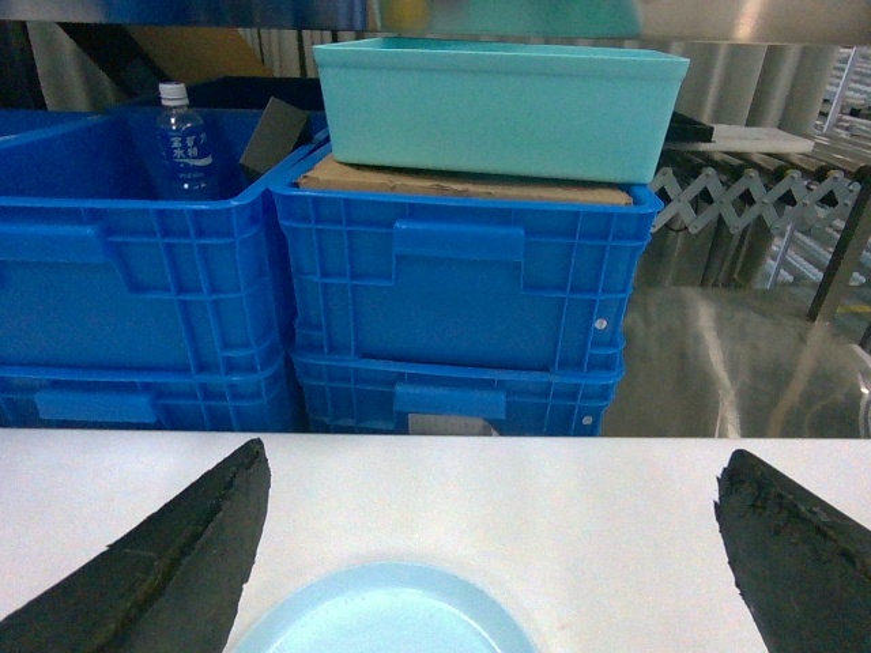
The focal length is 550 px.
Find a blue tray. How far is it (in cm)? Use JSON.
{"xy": [387, 618], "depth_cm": 34.4}
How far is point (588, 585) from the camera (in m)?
0.373
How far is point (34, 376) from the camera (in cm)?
47.4
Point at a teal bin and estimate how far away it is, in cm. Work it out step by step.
Pixel: (497, 102)
Opposite edges: (324, 99), (670, 118)
Apparent span = sqrt((670 - 324)^2 + (118 - 99)^2) = 347 px
Physical span: about 30.3 cm
Depth = focal length * physical span / apparent span = 550 * 30.3 / 347 = 48.0 cm
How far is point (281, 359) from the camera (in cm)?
50.4
